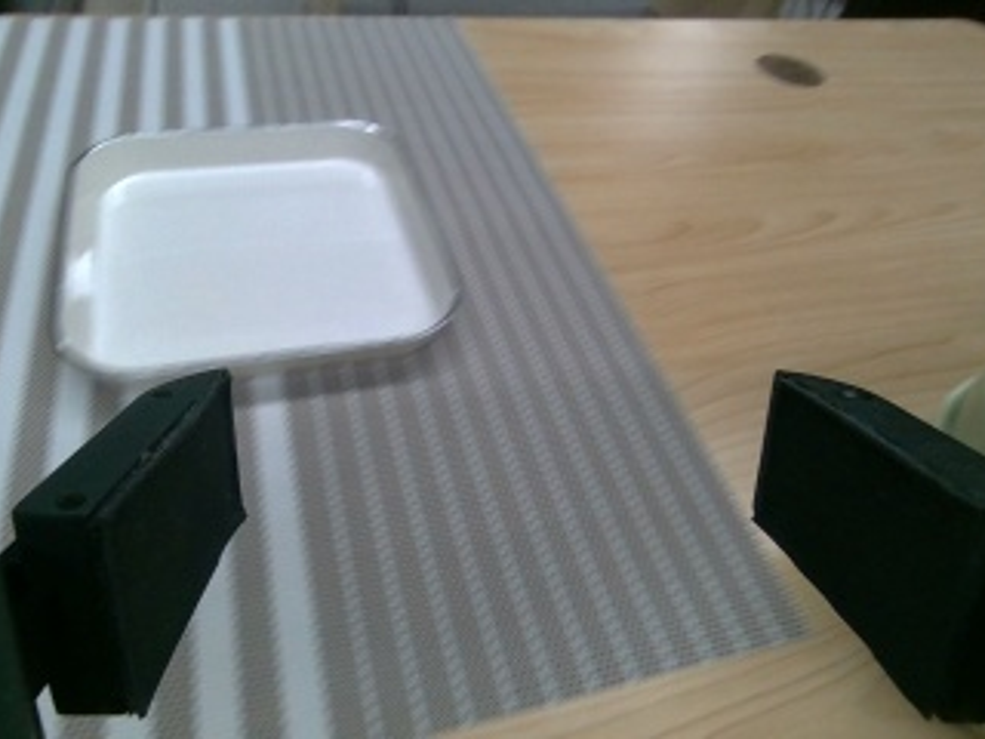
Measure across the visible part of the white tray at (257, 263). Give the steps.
Actual span ~ 15.1 cm
Edges: (64, 261), (435, 238)
Span in the image = sqrt((435 - 64)**2 + (261 - 238)**2) = 372 px
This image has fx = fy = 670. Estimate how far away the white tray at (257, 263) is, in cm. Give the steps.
Depth = focal length * actual span / span in the image = 670 * 15.1 / 372 = 27.2 cm
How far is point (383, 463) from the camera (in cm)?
23.3
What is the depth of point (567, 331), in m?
0.285
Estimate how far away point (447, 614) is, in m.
0.202
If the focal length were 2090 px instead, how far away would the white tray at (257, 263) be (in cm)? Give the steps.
Depth = focal length * actual span / span in the image = 2090 * 15.1 / 372 = 84.8 cm
